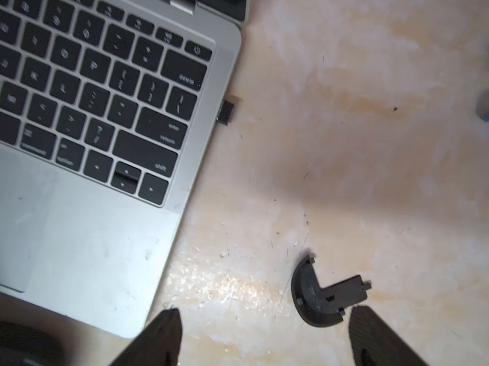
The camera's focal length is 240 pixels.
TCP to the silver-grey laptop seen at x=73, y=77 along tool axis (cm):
10
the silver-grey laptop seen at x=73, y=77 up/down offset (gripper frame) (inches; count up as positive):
3
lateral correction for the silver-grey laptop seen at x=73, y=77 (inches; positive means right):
-5
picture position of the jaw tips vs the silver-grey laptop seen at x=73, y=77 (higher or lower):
lower
